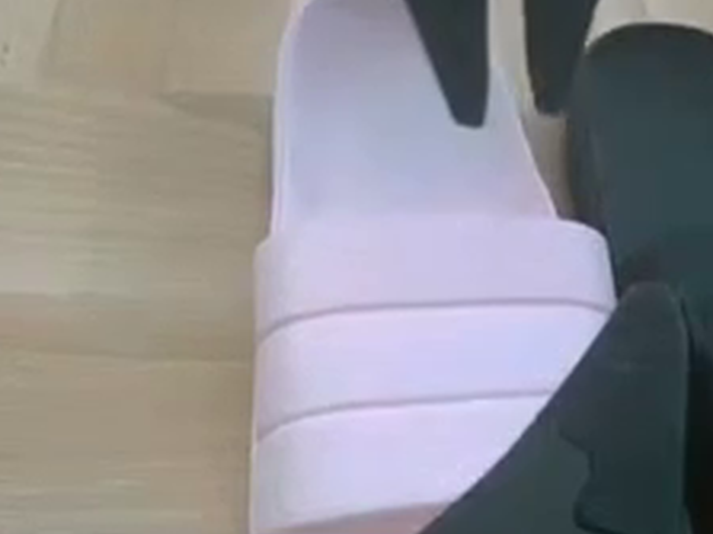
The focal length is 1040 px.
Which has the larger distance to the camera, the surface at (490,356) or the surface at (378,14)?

The surface at (378,14)

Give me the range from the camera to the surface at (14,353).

Approximately 303 millimeters

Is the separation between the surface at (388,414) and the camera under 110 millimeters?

No

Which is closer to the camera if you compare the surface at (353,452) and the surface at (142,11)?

The surface at (353,452)

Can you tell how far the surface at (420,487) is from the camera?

Approximately 233 millimeters

